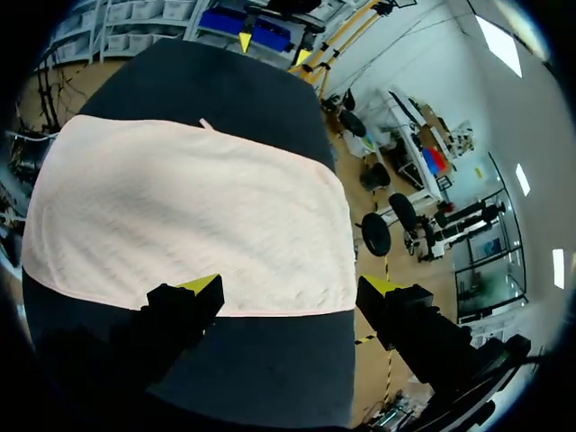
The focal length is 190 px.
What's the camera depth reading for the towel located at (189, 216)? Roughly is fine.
259 mm
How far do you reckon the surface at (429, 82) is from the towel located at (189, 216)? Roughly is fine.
2816 mm
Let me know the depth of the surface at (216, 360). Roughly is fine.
195 mm
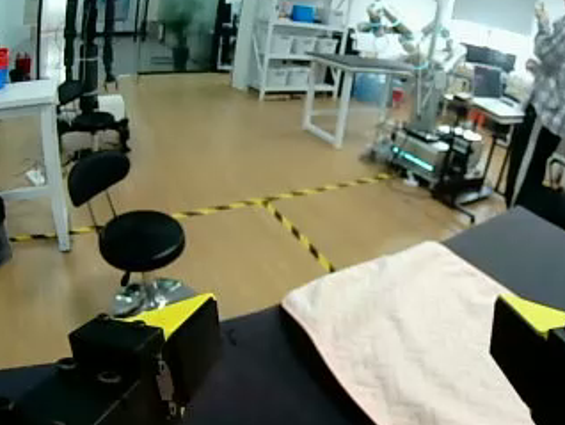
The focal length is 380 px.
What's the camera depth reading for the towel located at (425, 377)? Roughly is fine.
371 mm
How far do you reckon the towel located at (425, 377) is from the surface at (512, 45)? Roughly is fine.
4623 mm
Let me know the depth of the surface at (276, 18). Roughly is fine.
3301 mm
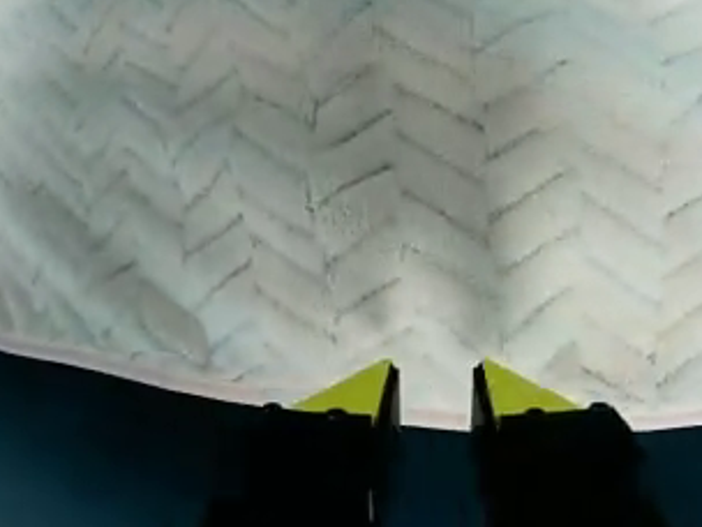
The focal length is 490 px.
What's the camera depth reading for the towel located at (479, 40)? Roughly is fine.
129 mm
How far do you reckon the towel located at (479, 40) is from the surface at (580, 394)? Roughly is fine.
109 mm
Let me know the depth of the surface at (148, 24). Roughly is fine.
165 mm
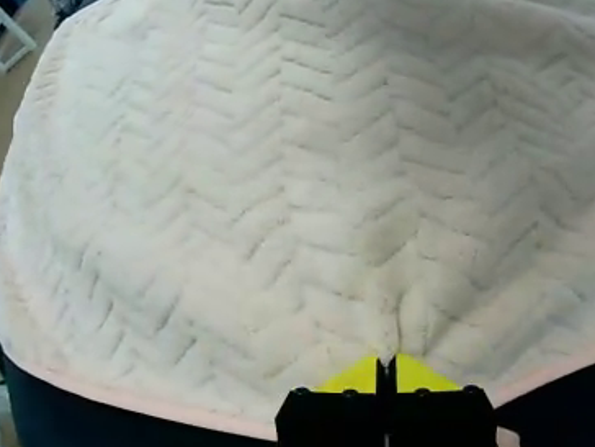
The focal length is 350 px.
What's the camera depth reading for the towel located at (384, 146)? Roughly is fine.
142 mm
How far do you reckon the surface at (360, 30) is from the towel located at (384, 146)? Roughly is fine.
70 mm
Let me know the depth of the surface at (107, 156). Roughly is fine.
180 mm
